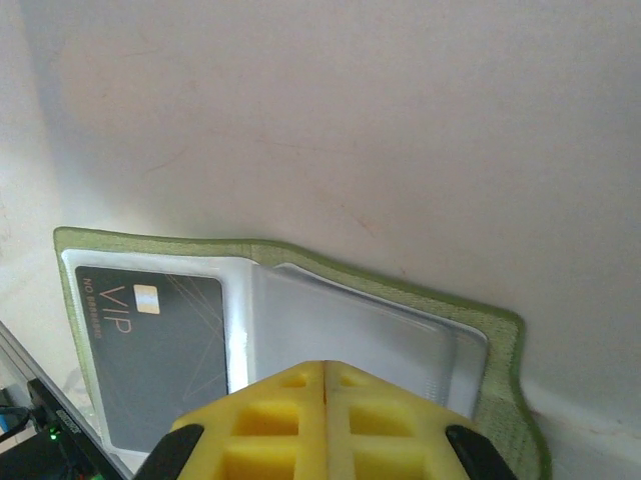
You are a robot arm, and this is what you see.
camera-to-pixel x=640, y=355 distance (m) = 0.08
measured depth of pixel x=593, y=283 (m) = 0.08
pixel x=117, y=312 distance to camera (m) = 0.14
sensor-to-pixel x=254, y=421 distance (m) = 0.07
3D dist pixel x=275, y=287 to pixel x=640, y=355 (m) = 0.10
